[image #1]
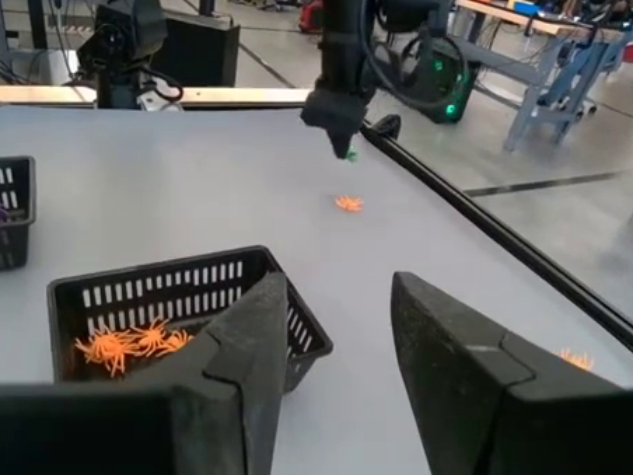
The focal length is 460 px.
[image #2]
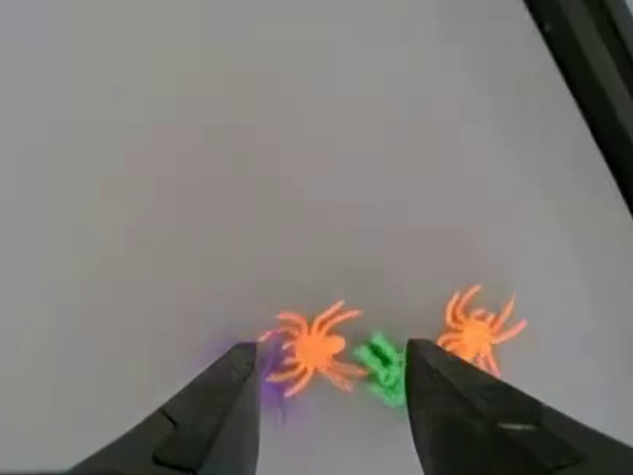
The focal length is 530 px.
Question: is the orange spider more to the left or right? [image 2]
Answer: Right.

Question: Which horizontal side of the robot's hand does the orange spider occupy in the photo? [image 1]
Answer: Left.

